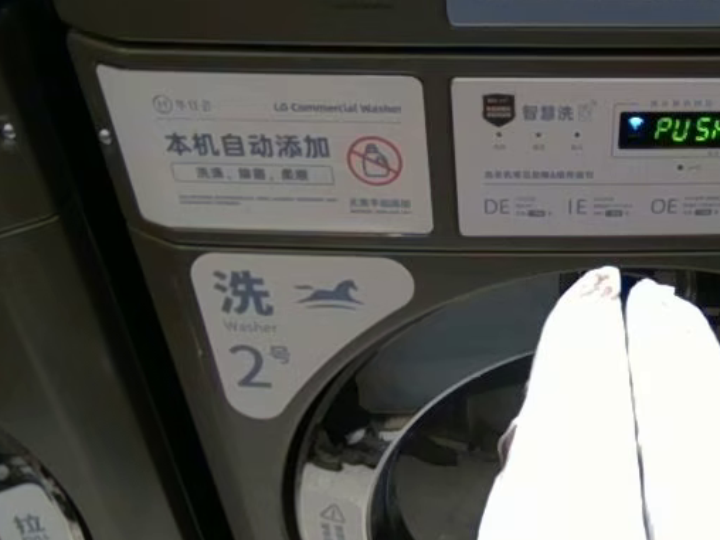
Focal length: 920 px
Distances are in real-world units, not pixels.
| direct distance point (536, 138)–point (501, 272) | 10.0 centimeters. |
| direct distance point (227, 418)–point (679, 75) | 41.7 centimeters. |
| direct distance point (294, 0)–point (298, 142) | 8.4 centimeters. |
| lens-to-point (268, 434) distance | 73.4 centimeters. |
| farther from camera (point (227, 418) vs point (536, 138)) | Point (227, 418). |
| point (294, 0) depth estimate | 52.6 centimeters. |
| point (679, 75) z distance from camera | 51.2 centimeters. |
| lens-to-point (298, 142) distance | 57.6 centimeters. |
